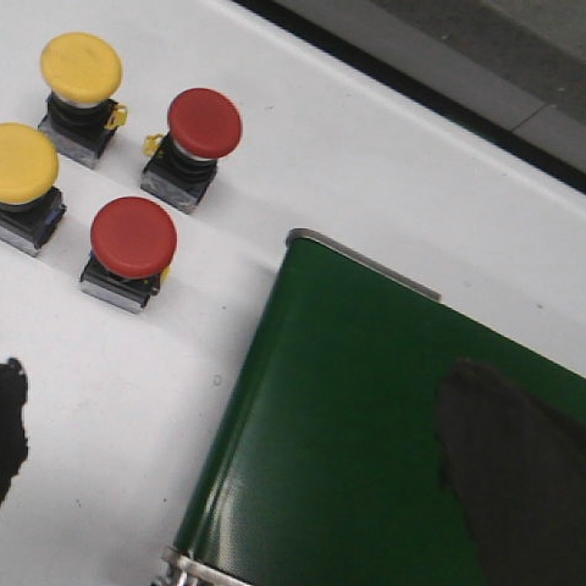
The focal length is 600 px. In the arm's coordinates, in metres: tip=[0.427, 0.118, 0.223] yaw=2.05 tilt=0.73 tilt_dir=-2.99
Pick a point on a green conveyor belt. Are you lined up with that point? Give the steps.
Green conveyor belt: at (385, 415)
Where the gripper would land if lowered vertically: (108, 456)
Error right in the picture ≈ 0.116 m
Error up in the picture ≈ 0.021 m
Picture right, in the arm's axes = (cos(yaw), sin(yaw)) = (cos(2.05), sin(2.05)) = (-0.461, 0.887)
Picture up, in the arm's axes = (-sin(yaw), cos(yaw)) = (-0.887, -0.461)
Move = error right · picture right + error up · picture up = 0.116 · (-0.461, 0.887) + 0.021 · (-0.887, -0.461) = (-0.072, 0.093) m
Goal = tip + move = (0.427, 0.118) + (-0.072, 0.093) = (0.355, 0.211) m
Length of the move = √((-0.072)² + 0.093²) = 0.118 m
Lined up (within 0.02 m)? 0.118 ≥ 0.02, so no
